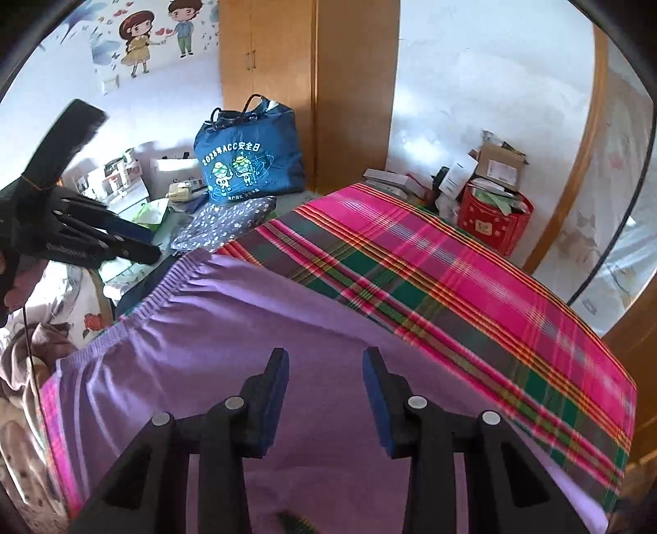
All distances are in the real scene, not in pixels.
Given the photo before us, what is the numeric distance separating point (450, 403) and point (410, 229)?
0.281 meters

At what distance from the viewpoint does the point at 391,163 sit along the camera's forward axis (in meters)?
1.308

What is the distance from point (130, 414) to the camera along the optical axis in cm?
17.2

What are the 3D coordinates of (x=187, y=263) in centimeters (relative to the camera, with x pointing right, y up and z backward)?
(-18.2, 3.0, -29.4)

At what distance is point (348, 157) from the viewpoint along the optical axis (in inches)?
42.88

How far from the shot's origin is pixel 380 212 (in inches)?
16.13

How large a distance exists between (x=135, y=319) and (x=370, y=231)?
35.3 cm

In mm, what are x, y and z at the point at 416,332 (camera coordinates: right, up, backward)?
(98, -49, -260)

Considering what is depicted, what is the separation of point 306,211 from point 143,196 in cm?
83.7

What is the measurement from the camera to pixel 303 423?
0.604 feet

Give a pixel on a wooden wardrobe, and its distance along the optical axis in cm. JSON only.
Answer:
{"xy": [287, 82], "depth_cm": 75.9}

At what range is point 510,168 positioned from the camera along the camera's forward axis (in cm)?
73.4

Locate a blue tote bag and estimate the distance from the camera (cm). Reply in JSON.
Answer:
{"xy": [246, 160], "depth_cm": 58.7}

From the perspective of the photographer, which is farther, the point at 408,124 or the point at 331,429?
the point at 408,124

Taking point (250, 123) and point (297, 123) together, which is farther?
point (297, 123)

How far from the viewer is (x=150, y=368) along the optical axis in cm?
20.7

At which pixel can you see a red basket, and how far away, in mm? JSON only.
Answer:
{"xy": [492, 217], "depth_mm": 792}

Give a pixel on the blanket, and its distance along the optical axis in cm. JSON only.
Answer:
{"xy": [452, 279], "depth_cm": 31.3}

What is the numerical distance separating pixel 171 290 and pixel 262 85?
109.0cm

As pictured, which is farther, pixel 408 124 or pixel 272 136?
pixel 408 124

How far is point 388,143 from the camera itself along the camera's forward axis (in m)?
1.236
